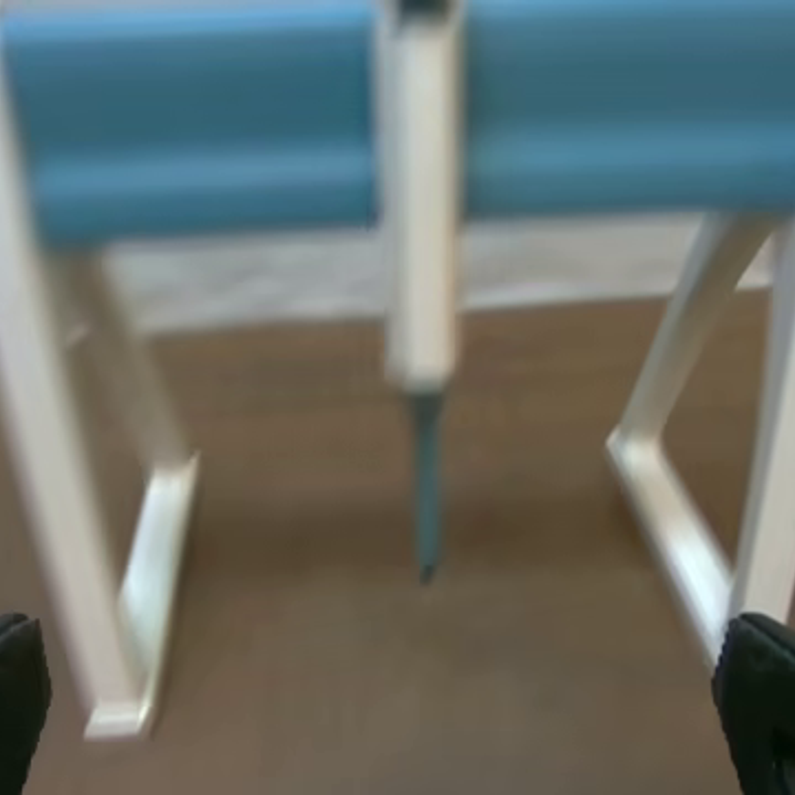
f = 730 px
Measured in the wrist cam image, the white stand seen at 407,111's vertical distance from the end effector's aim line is 4.8 cm up.
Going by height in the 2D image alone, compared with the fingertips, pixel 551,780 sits lower.
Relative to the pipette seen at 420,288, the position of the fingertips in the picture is lower.
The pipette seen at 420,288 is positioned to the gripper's right.
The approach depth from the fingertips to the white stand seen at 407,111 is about 15.7 cm.
